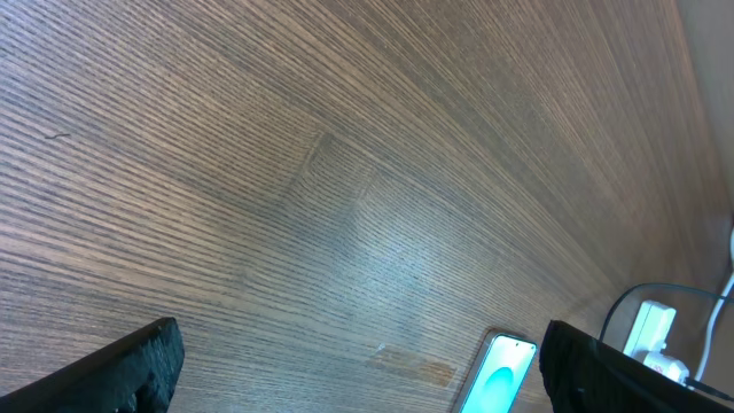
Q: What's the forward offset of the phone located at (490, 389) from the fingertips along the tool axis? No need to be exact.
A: 5 inches.
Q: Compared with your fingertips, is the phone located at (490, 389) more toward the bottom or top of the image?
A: Bottom.
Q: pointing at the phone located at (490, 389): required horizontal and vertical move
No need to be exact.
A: Right 4 inches and down 7 inches.
